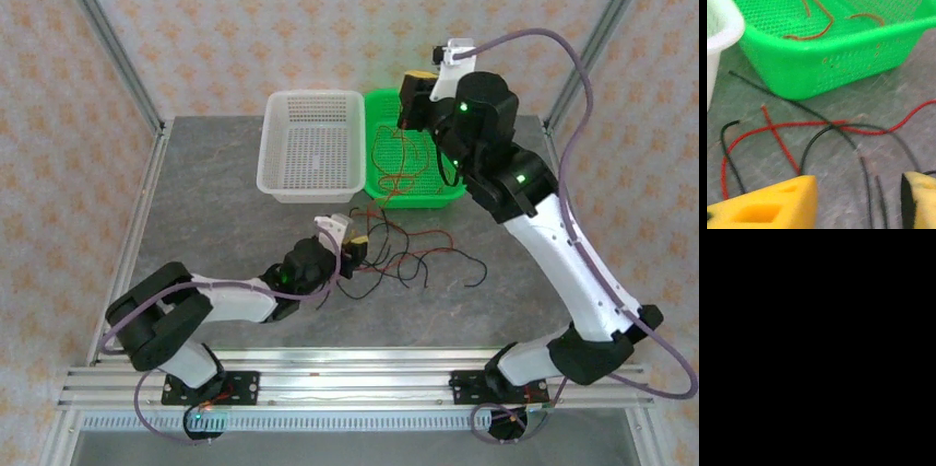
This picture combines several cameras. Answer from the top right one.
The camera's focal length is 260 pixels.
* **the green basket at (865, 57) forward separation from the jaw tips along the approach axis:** 7.5 in
